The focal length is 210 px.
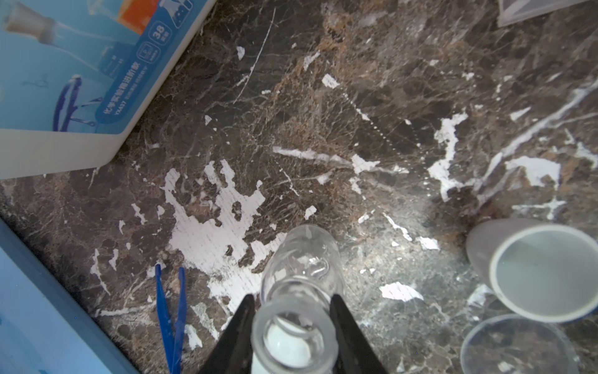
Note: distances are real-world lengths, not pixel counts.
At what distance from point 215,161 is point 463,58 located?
0.176 m

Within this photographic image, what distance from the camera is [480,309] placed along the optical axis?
0.455ft

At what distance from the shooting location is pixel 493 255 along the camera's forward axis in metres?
0.101

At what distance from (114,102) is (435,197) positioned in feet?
0.721

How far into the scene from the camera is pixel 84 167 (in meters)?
0.165

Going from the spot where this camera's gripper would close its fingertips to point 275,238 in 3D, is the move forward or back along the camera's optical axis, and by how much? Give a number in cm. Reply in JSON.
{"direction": "forward", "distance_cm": 7.0}

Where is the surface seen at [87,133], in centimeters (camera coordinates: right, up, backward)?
(-13.8, 3.4, -14.1)

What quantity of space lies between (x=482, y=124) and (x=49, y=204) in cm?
37.6

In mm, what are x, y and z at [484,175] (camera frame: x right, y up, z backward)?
(119, 6, -129)

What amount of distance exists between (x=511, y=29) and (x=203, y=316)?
287mm

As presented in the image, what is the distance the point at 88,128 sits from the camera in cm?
13.9

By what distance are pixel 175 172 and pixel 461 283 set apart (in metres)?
0.226

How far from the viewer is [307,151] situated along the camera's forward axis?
5.93 inches

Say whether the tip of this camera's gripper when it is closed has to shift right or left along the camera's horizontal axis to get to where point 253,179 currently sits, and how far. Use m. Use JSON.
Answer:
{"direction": "left", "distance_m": 0.028}

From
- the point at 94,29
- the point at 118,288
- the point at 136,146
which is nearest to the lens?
the point at 94,29

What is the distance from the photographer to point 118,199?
0.193 m

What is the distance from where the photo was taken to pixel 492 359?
14.1cm

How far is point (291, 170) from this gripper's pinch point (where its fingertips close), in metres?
0.087

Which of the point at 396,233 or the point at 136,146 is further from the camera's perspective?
the point at 136,146

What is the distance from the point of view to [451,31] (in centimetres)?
12.4

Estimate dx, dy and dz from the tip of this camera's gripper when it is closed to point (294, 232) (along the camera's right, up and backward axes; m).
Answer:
(0.003, 0.020, -0.060)

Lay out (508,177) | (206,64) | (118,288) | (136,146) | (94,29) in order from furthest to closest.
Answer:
(118,288) > (136,146) > (206,64) > (508,177) > (94,29)

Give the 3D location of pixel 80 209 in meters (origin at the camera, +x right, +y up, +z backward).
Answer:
(-0.206, -0.021, -0.205)

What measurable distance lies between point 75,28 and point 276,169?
0.397 ft

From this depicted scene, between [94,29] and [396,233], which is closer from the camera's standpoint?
[94,29]

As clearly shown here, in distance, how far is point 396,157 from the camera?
13.8 centimetres

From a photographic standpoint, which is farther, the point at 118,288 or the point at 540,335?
the point at 118,288
